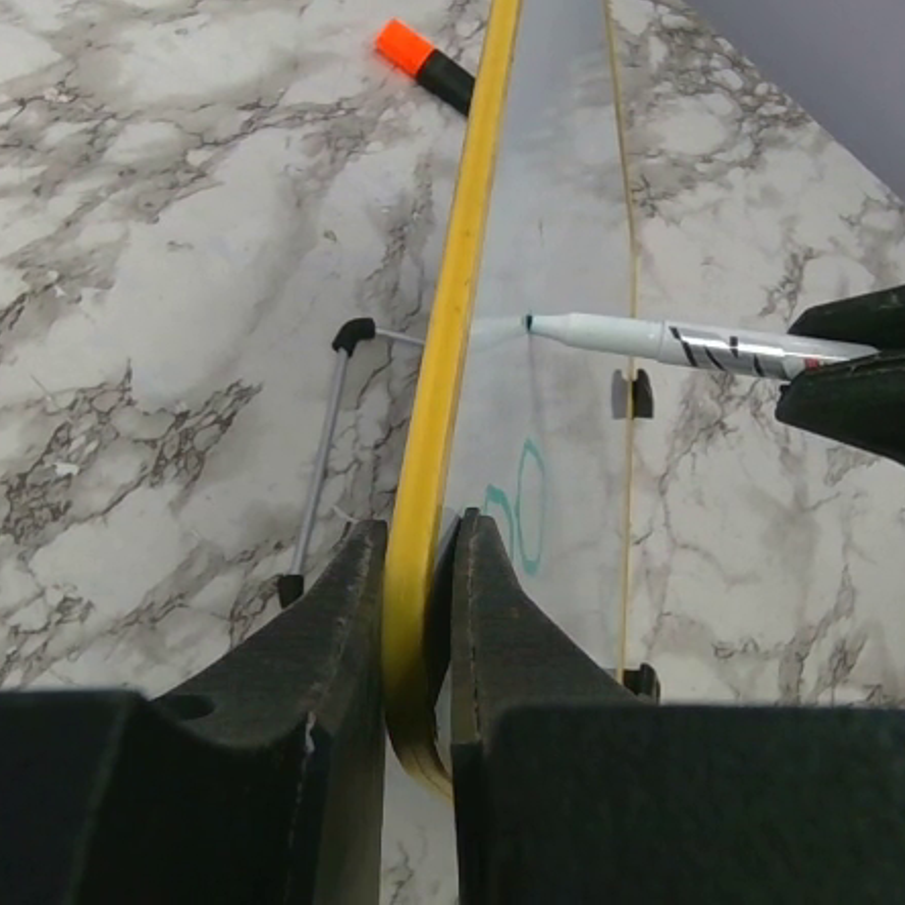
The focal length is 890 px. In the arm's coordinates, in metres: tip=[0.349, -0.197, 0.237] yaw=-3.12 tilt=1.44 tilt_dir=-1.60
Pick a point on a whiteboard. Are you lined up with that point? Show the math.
Whiteboard: pixel (520, 437)
Going straight down, the gripper lands at: (424, 538)
Error right in the image ≈ 0.028 m
Error up in the image ≈ 0.036 m
Image right, in the arm's axes = (cos(yaw), sin(yaw)) = (cos(-3.12), sin(-3.12)) = (-1.000, -0.022)
Image up, in the arm's axes = (-sin(yaw), cos(yaw)) = (0.022, -1.000)
Move = error right × image right + error up × image up = 0.028 × (-1.000, -0.022) + 0.036 × (0.022, -1.000) = (-0.027, -0.037) m
New position = tip + move = (0.349, -0.197) + (-0.027, -0.037) = (0.322, -0.234) m
Distance to move = √((-0.027)² + (-0.037)²) = 0.046 m
Lined up (within 0.02 m)? 0.046 ≥ 0.02, so no
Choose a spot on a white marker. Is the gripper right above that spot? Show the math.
White marker: pixel (773, 355)
Going straight down, the gripper lands at: (424, 538)
Error right in the image ≈ 0.075 m
Error up in the image ≈ 0.051 m
Image right, in the arm's axes = (cos(yaw), sin(yaw)) = (cos(-3.12), sin(-3.12)) = (-1.000, -0.022)
Image up, in the arm's axes = (-sin(yaw), cos(yaw)) = (0.022, -1.000)
Move = error right × image right + error up × image up = 0.075 × (-1.000, -0.022) + 0.051 × (0.022, -1.000) = (-0.074, -0.053) m
New position = tip + move = (0.349, -0.197) + (-0.074, -0.053) = (0.275, -0.250) m
Distance to move = √((-0.074)² + (-0.053)²) = 0.091 m
Lined up (within 0.02 m)? 0.091 ≥ 0.02, so no
